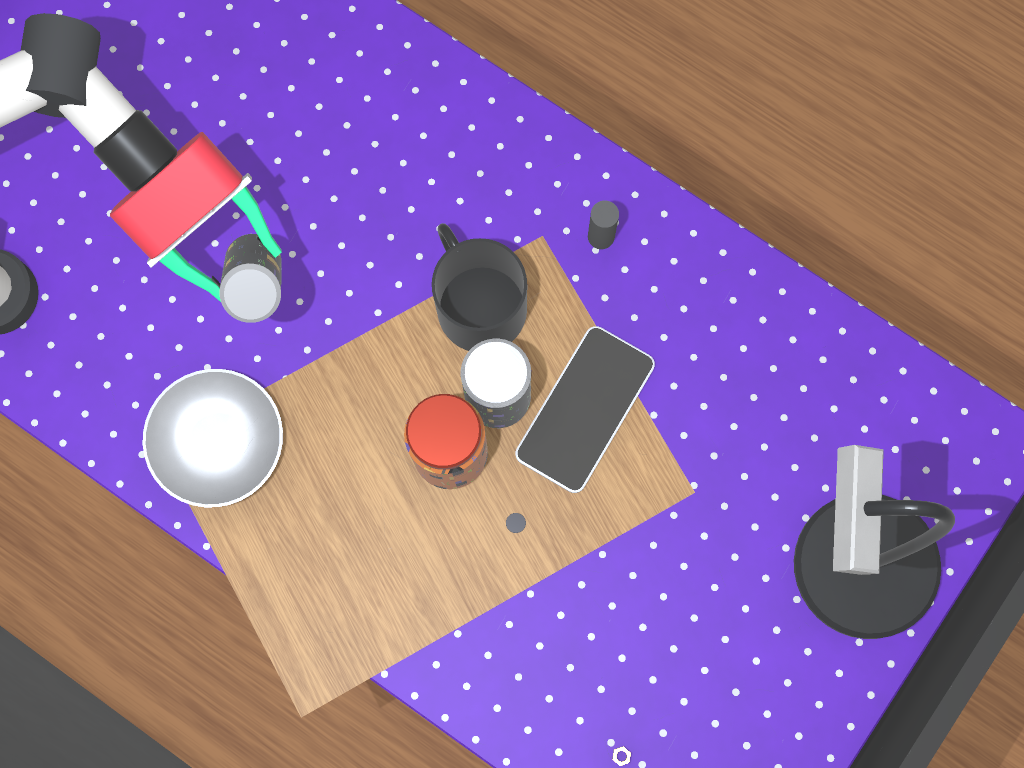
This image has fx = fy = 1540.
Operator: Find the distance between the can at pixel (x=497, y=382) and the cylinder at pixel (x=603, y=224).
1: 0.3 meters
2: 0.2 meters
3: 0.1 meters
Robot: 2
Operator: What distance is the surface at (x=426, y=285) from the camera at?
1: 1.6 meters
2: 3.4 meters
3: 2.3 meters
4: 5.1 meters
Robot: 1
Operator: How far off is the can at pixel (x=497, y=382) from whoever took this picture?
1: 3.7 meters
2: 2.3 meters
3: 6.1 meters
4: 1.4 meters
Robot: 4
